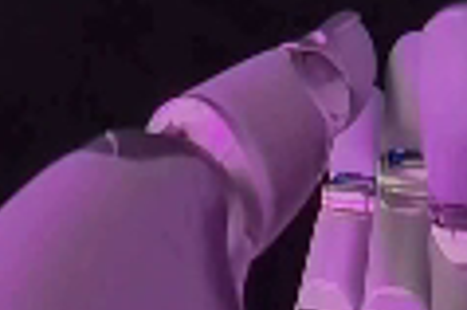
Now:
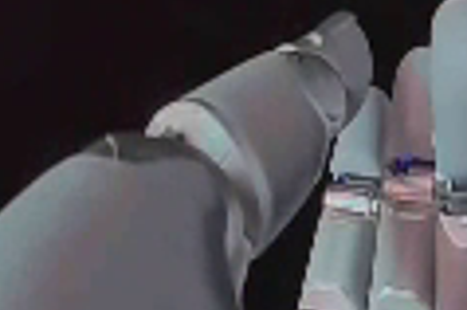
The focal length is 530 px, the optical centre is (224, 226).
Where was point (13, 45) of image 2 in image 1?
[14, 46]
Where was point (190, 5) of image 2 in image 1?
[193, 8]
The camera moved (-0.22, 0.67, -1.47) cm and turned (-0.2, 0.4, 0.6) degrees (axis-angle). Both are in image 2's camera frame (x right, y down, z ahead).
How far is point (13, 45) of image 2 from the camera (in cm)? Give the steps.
In image 1: (14, 46)
Lens distortion: too large to triangulate
Depth ≈ 79.1 cm
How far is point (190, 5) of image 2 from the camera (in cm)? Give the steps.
In image 1: (193, 8)
Lens distortion: too large to triangulate
Depth ≈ 72.7 cm
